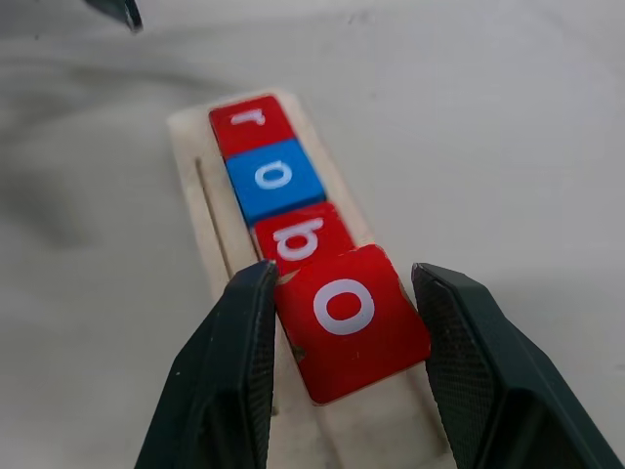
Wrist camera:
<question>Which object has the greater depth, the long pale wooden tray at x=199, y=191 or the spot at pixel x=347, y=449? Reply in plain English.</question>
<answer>Measured from the camera, the farther of the long pale wooden tray at x=199, y=191 and the spot at pixel x=347, y=449 is the long pale wooden tray at x=199, y=191.</answer>
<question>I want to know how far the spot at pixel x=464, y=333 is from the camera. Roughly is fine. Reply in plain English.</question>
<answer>From the viewpoint of this photo, the spot at pixel x=464, y=333 is 68 millimetres away.</answer>
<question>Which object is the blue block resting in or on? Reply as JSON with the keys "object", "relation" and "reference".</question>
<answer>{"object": "blue block", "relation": "in", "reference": "pale wooden tray"}</answer>
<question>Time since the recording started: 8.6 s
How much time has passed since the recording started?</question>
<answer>8.6 s</answer>
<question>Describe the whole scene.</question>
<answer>Two dark gripper fingers are around a red block with a white letter o on it, above a pale wooden tray. Other red and blue letter blocks sit in a row in the tray. The tray lies on a plain light grey surface.</answer>
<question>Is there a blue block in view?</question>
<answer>Yes, there is.</answer>
